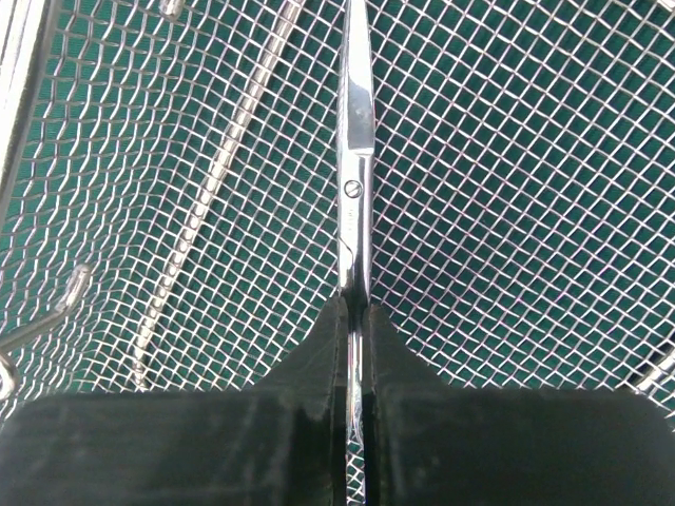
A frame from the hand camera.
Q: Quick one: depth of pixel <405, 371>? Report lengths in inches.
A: 3.4in
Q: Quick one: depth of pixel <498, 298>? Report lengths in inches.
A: 5.6in
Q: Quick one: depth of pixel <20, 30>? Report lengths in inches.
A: 3.3in
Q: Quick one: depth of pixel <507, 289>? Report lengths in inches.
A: 5.5in
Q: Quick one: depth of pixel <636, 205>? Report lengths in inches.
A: 5.0in
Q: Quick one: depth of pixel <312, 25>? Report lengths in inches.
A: 5.1in
